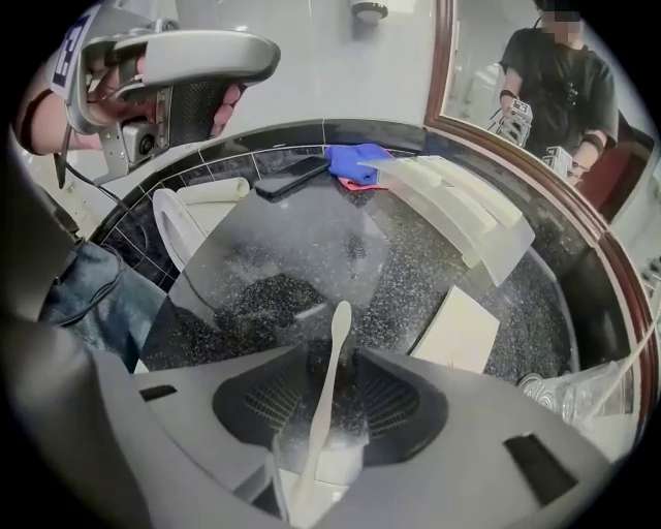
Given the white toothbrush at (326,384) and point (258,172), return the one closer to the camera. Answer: The white toothbrush at (326,384), it seems.
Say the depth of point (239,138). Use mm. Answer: 338 mm.
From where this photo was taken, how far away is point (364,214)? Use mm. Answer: Roughly 210 mm.
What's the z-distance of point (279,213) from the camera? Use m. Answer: Its depth is about 0.224 m.
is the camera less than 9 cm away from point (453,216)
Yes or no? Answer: no
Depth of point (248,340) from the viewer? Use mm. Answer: Point (248,340) sits about 123 mm away.
